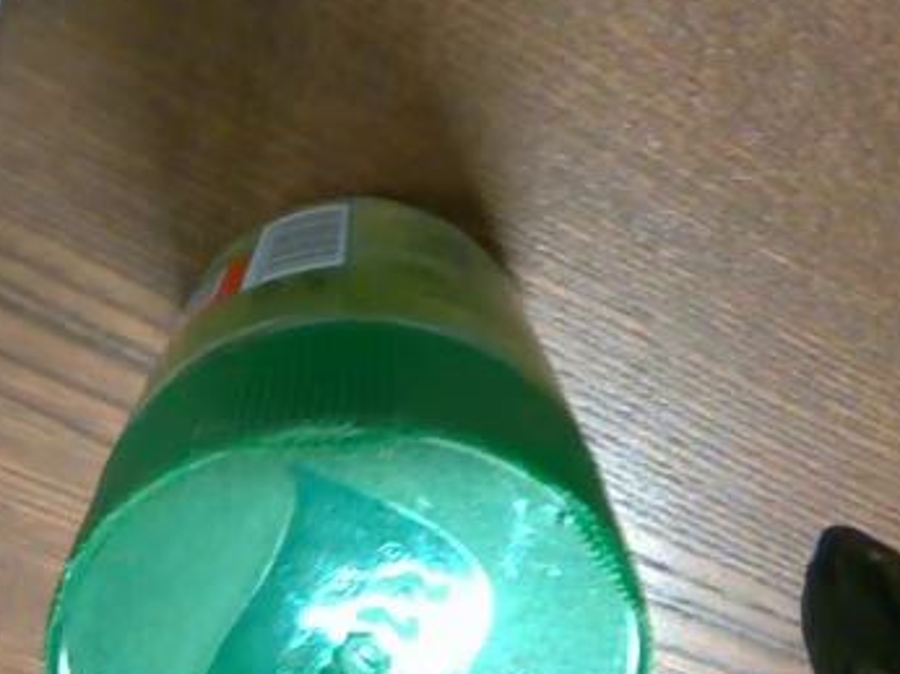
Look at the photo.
Alignment to the barcode label, two components please: lateral and vertical. Measure in centimetres. A rough figure will do. Format: JSON Use signs: + is right and up. Answer: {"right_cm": -1, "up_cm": 2}
How much farther forward along the approach axis is the barcode label than the fingertips, in centimetres? A rough figure will do. Format: JSON Answer: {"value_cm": 5}
How much distance separates the camera from the green-lidded jar, in centimetres? A rough figure will do. Format: JSON Answer: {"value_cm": 8}
